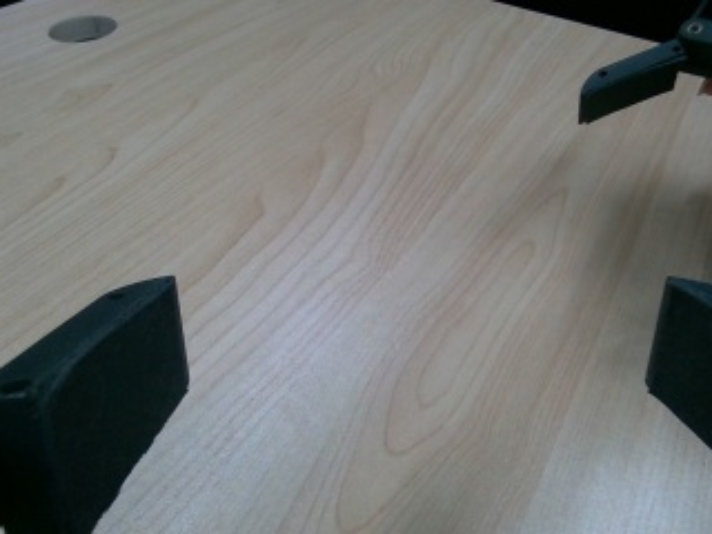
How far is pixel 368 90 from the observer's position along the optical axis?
0.325 meters

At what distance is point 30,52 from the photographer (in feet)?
1.159

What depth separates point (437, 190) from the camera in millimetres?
256

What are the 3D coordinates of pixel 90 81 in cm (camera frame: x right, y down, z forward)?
(-17.9, -12.5, 32.8)

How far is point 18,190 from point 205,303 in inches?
5.24

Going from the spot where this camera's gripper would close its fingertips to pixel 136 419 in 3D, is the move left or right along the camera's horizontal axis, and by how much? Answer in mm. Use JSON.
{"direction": "left", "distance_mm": 47}

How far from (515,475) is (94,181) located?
0.244 m

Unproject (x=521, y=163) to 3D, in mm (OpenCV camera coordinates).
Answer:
(95, -59, 273)

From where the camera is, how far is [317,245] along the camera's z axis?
229 millimetres

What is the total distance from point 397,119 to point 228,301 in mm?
163

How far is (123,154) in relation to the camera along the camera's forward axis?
0.900 ft

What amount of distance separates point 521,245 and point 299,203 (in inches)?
4.42

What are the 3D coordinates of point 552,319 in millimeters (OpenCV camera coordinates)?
(84, 22, 202)

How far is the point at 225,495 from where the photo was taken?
0.512ft

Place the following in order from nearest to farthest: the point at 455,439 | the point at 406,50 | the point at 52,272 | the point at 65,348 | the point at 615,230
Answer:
the point at 65,348 < the point at 455,439 < the point at 52,272 < the point at 615,230 < the point at 406,50

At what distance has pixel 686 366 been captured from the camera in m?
0.080

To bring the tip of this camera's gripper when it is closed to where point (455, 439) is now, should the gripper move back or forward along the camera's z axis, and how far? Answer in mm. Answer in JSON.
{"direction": "forward", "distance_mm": 55}

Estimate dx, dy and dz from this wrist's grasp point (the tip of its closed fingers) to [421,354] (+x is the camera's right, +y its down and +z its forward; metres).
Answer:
(0.014, 0.027, 0.077)

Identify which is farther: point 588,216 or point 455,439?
point 588,216

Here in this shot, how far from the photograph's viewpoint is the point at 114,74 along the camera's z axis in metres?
0.334

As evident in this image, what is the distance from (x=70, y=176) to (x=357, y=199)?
6.08 inches

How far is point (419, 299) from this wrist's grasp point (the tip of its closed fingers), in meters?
0.097

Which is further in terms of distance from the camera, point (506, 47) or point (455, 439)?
point (506, 47)

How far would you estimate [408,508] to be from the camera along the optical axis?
0.153 m

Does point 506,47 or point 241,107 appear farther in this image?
point 506,47

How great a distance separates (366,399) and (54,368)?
129mm

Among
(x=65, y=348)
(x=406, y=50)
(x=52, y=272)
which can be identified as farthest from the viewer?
(x=406, y=50)
